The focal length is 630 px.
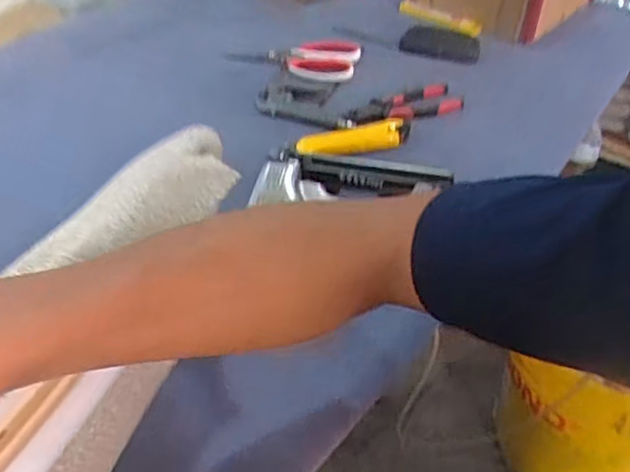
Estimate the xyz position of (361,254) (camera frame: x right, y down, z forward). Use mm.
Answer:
(25, 10, 339)

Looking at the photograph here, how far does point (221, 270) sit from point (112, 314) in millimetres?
55

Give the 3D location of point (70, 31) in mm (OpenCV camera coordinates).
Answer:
(-363, -304, 935)

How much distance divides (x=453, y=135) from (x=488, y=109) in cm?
7.7

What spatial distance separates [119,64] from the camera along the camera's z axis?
92.2cm

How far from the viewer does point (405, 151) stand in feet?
2.295

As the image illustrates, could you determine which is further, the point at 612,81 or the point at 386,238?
the point at 612,81

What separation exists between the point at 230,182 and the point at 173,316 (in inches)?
4.74

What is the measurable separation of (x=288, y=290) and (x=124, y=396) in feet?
0.403

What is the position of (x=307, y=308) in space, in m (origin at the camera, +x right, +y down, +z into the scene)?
(-0.004, 0.039, 0.341)

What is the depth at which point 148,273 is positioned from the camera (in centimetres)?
29.6

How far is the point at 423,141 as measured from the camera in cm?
71.9

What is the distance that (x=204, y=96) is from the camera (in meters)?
0.886

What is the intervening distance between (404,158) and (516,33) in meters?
0.332

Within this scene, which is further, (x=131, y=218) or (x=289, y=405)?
(x=289, y=405)

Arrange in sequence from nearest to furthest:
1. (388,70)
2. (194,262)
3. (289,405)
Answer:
1. (194,262)
2. (289,405)
3. (388,70)

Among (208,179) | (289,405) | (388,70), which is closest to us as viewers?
(208,179)

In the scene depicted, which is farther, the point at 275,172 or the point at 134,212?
the point at 275,172

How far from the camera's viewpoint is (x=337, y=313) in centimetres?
35.4

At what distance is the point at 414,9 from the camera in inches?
34.97

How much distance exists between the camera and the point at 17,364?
25.4cm

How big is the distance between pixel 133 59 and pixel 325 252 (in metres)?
0.711

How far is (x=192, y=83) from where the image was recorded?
0.893 m
